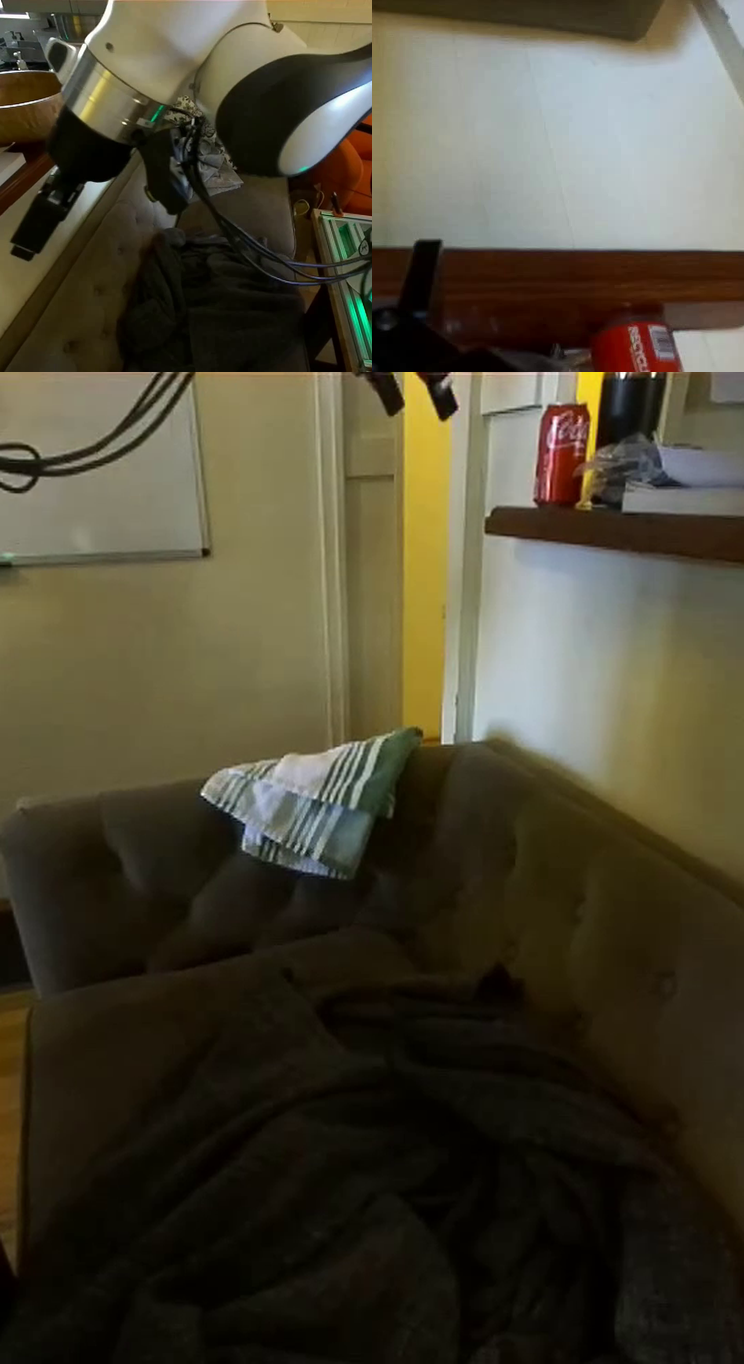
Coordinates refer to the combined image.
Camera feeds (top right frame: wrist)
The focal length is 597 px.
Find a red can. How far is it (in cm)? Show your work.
Location: (637, 356)
Edges: (591, 355), (677, 355)
Size in the image = 677 - 591 = 86 px
Physical size ≈ 6.3 cm
Depth = focal length · physical size / size in the image = 597 · 6.3 / 86 = 43.7 cm
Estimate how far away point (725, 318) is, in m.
0.479
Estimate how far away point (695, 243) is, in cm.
56.2
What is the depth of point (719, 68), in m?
0.751
